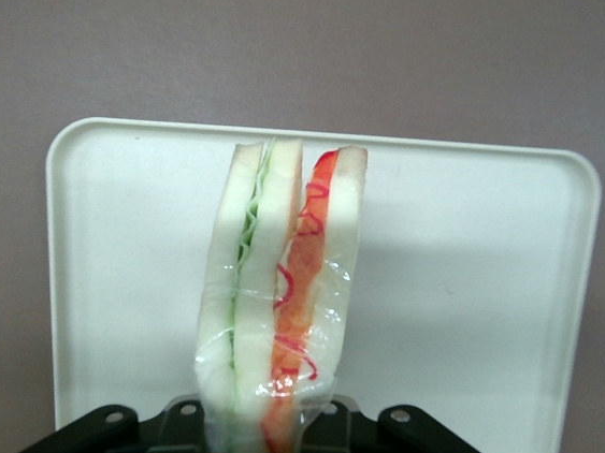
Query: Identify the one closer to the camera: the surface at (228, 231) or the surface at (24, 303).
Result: The surface at (228, 231).
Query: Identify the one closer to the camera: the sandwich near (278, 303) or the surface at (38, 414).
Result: The sandwich near (278, 303).
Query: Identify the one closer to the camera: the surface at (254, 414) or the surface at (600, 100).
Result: The surface at (254, 414).
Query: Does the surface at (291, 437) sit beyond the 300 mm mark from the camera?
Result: No.
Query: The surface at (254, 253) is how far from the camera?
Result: 135 mm.
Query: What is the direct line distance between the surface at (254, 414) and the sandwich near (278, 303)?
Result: 33 mm.
